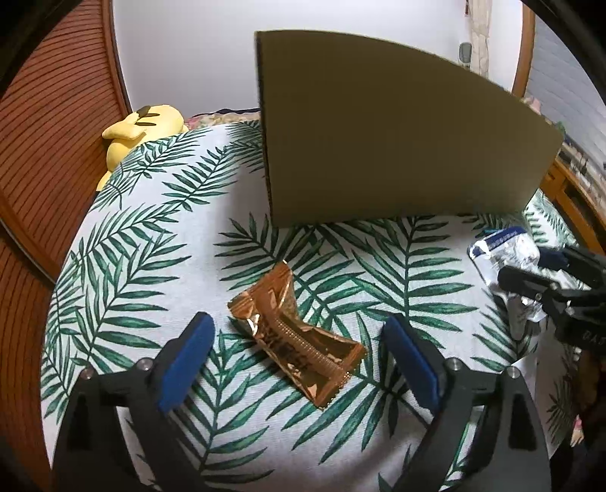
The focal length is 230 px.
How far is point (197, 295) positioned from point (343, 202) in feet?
0.358

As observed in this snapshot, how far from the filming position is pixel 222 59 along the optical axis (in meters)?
1.221

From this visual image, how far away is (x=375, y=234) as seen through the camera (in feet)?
0.526

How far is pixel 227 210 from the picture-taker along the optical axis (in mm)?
172

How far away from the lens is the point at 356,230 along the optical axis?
0.532 ft

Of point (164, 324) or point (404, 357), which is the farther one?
point (164, 324)

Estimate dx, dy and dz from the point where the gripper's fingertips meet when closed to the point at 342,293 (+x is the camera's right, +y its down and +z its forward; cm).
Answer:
(2.4, -1.0, 0.0)

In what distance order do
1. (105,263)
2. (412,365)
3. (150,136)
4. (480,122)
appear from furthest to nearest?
(150,136) → (105,263) → (480,122) → (412,365)

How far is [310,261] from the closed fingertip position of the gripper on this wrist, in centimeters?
3.2

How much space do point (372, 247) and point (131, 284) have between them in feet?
0.558

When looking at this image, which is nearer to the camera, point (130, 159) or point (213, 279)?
point (213, 279)

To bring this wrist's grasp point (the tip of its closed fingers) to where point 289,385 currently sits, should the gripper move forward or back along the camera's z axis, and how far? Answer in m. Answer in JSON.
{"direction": "back", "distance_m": 0.031}

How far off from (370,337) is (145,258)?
15.8cm

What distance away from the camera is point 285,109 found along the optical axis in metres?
0.093

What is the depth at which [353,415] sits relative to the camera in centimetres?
9.0

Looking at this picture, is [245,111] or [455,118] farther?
[245,111]

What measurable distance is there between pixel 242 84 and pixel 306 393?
6.504ft

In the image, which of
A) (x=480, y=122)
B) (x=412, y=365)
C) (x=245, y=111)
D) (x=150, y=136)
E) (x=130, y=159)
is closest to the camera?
(x=412, y=365)

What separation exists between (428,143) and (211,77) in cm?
191.6

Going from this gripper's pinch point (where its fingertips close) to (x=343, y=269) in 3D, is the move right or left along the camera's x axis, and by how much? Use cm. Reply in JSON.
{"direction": "right", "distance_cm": 2.6}

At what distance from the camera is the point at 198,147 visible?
243 millimetres

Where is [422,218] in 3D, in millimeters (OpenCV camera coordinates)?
(100, -27, 172)

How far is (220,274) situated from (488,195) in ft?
0.776

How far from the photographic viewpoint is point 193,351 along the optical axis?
86 mm

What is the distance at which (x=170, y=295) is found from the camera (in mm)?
126

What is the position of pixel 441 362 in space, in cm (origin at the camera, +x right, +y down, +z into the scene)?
(5.3, 4.2, 6.9)

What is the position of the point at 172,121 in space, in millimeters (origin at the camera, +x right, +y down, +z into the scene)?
(-511, -513, 714)
